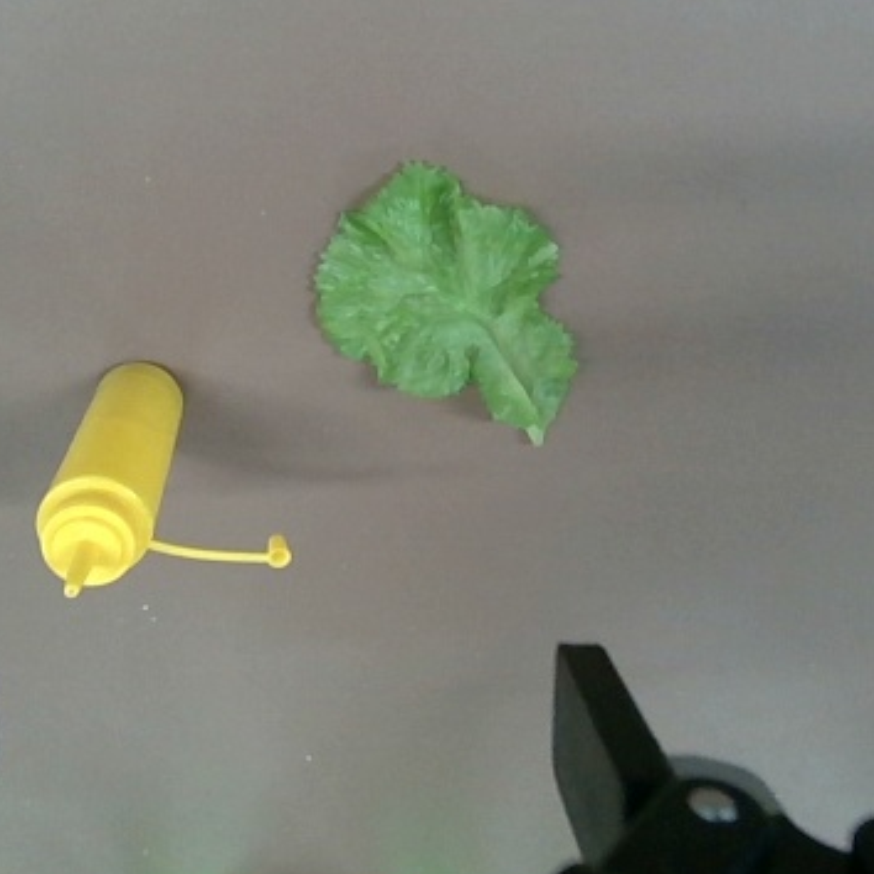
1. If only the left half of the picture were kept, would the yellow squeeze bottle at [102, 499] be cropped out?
no
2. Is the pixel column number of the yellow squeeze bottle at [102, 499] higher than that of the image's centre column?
no
